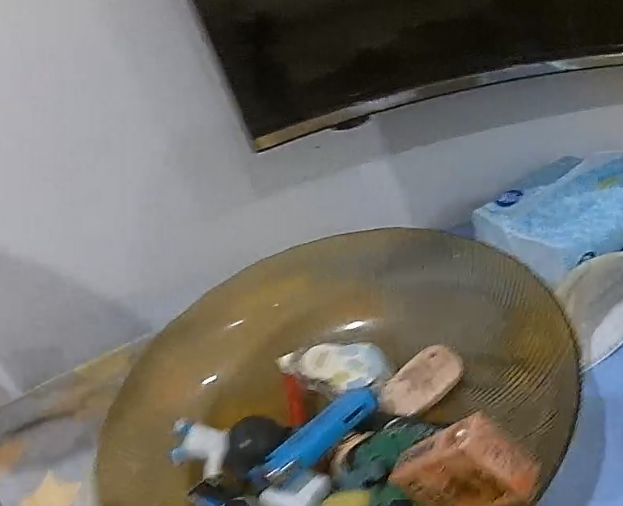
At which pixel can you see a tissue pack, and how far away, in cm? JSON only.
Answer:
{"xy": [559, 211], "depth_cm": 35.2}

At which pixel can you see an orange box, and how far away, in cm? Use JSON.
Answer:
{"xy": [462, 474], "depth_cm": 18.7}

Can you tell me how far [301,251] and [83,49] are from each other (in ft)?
0.790

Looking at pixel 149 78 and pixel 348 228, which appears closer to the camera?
pixel 149 78

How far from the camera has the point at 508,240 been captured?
1.169 feet

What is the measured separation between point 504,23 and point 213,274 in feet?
1.058

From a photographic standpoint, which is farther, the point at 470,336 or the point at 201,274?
the point at 201,274

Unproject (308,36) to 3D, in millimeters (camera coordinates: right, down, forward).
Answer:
(-2, -132, 280)

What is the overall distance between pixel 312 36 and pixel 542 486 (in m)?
0.262

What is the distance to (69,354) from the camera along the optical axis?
465mm

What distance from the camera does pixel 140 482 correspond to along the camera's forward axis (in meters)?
0.253

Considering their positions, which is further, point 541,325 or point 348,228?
point 348,228

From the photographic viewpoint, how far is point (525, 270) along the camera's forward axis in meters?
0.268

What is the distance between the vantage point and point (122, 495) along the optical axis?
23.6cm

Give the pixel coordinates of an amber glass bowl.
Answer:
[478, 276]

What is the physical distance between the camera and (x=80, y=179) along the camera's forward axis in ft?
1.296

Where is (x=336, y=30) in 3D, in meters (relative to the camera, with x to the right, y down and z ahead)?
(0.014, -0.136, 0.280)

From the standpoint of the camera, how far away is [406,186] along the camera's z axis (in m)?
0.447

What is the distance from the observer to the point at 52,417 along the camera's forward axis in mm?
390
